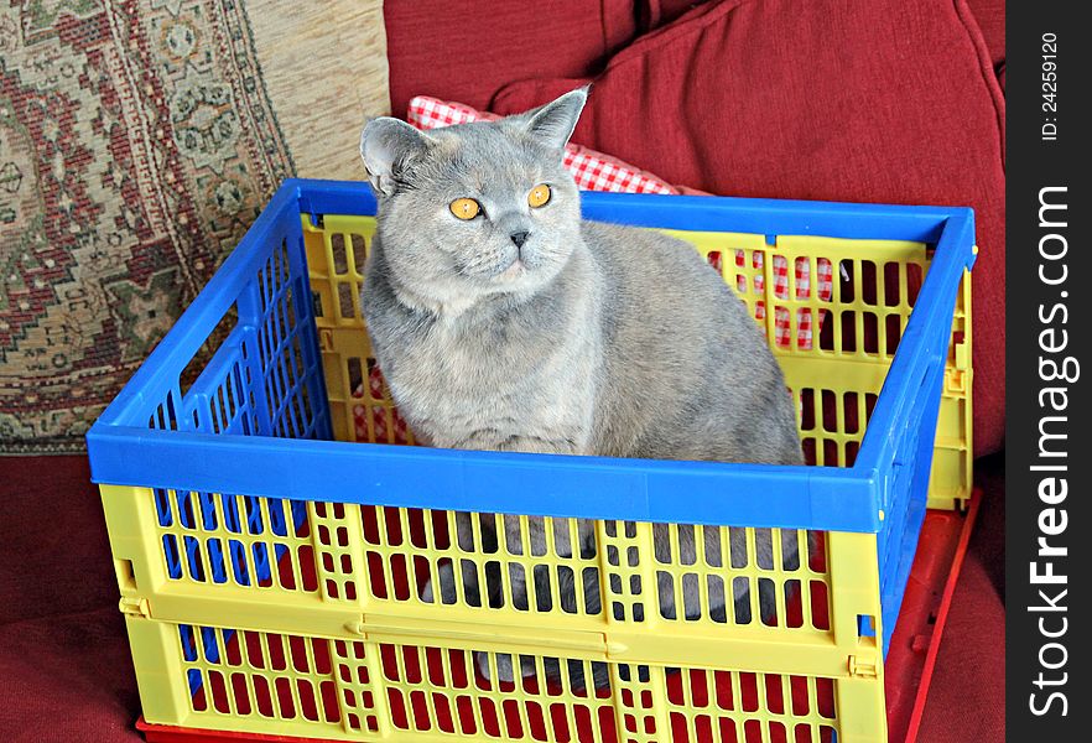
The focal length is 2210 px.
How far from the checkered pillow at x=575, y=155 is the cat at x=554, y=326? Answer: approx. 0.9 feet
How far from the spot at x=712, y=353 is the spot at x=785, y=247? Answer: approx. 0.4 feet
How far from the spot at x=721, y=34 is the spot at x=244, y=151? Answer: approx. 1.1 feet
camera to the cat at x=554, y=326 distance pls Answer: approx. 4.1 feet
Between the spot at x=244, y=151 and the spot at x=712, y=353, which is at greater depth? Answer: the spot at x=244, y=151
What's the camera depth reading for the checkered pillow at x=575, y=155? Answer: approx. 4.8 feet
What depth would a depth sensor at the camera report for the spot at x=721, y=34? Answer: approx. 4.8 feet
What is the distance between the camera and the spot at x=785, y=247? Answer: approx. 4.6 feet
